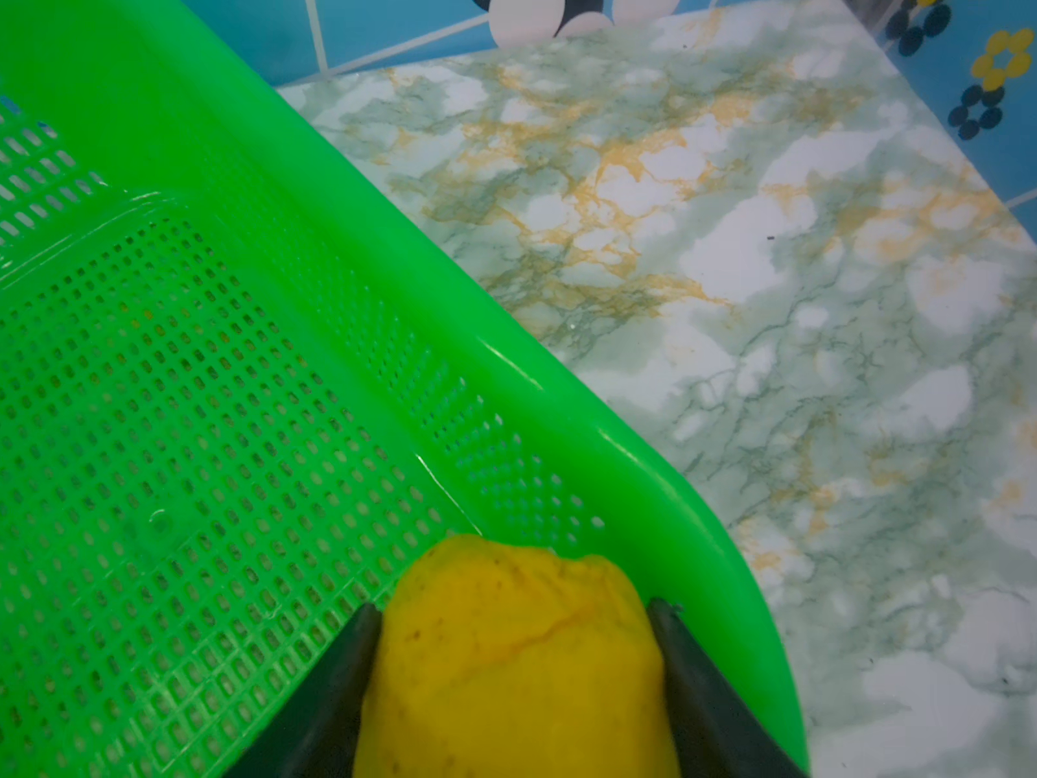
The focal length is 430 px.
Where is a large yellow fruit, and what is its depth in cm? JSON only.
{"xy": [519, 666], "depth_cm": 7.1}
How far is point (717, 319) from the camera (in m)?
0.221
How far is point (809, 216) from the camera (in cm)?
24.5
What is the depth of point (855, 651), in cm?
17.3
